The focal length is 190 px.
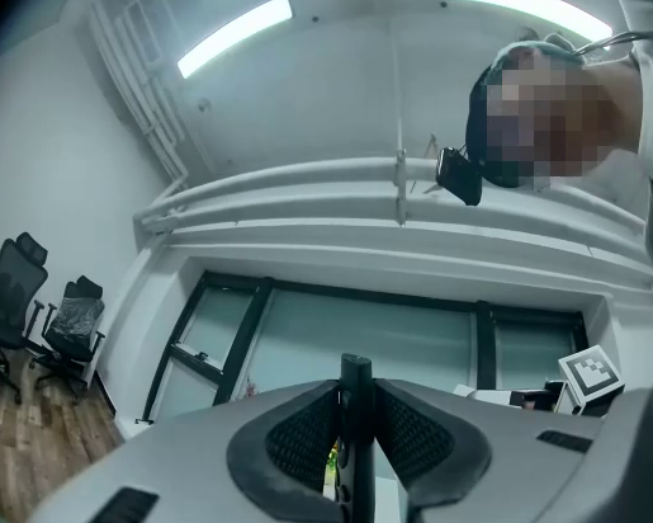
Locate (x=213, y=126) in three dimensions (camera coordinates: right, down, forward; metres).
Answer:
(-1.504, -1.765, 2.142)

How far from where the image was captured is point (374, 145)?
1.787 m

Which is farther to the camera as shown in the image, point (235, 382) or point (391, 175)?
point (235, 382)

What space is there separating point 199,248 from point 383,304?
1875 mm

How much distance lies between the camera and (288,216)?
128.2cm

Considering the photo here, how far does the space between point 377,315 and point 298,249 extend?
2.422ft

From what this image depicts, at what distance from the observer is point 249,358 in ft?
4.448

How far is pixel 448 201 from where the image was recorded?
848mm

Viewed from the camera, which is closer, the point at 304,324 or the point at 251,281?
the point at 304,324

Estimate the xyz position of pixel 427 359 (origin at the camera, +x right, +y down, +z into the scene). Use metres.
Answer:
(0.622, 0.612, 0.991)

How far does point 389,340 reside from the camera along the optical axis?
3.750ft

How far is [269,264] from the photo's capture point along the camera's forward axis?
148.3 cm

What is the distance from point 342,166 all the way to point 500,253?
107.7 cm

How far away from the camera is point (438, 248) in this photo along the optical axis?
1.084m

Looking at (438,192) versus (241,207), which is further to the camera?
(241,207)

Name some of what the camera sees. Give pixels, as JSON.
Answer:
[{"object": "black remote", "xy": [355, 427]}]

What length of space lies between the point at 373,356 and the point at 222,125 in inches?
119.34

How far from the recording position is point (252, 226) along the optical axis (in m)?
1.544
